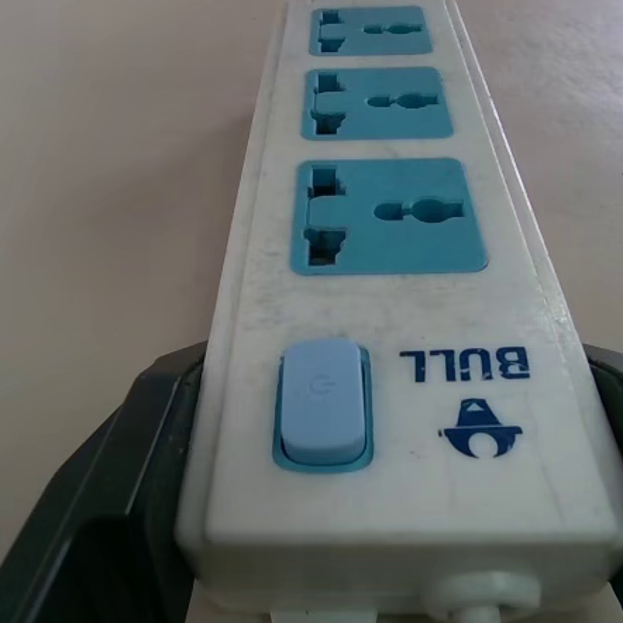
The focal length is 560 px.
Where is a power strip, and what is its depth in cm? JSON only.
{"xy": [406, 454], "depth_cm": 7.1}
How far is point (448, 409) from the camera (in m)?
0.075
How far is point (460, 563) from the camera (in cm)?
6.7
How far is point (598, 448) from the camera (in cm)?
7.1
